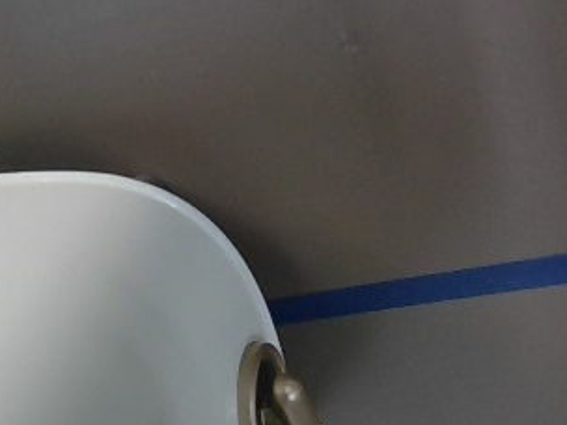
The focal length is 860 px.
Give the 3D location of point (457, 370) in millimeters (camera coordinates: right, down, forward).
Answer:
(54, 49, 267)

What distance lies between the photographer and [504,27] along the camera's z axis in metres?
0.213

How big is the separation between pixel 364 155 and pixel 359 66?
25mm

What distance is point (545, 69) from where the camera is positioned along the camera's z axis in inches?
8.52

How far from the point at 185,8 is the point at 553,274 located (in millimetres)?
124

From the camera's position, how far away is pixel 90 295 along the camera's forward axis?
195 millimetres

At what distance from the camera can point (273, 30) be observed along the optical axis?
0.223m

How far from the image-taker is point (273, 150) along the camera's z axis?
24.0cm

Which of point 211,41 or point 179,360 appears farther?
point 211,41

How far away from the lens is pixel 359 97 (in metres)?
0.228

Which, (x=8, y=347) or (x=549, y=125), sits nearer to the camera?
(x=8, y=347)

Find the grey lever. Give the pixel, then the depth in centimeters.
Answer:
(297,414), 22.5 centimeters

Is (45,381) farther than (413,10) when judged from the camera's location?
No

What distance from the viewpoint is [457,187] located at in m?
0.236

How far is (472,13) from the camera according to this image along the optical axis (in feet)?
0.697

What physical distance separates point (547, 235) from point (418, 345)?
0.053 m

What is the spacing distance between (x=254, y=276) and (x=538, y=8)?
0.359 ft

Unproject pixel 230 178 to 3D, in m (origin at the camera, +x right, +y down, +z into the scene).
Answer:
(-0.015, -0.010, 0.247)
